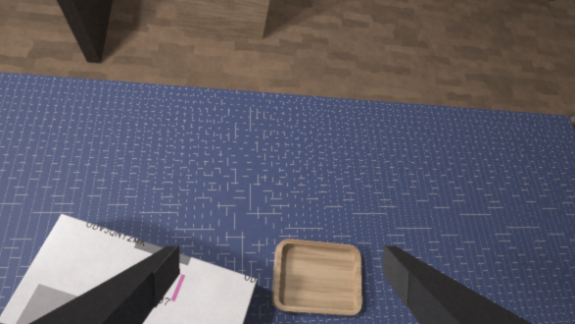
The distance of the tray at pixel (316, 278) from the box at pixel (107, 253) is about 7.9 inches.
The distance from the camera to the point at (572, 25) is 86.6 inches.
The distance between the lens and the box at pixel (107, 253) is 11.7 inches.
Relative to the camera, the tray at pixel (316, 278) sits at a depth of 14.3 inches.
Taking the point at (53, 243) as the reference, the point at (353, 230) is farther away by 4.1 inches.
The point at (265, 223) has a depth from the camera of 14.9 inches.
The estimated distance from the point at (572, 25) to the point at (53, 243) is 114.6 inches.
Of the point at (143, 232) and the point at (549, 100), the shallower in depth is the point at (143, 232).
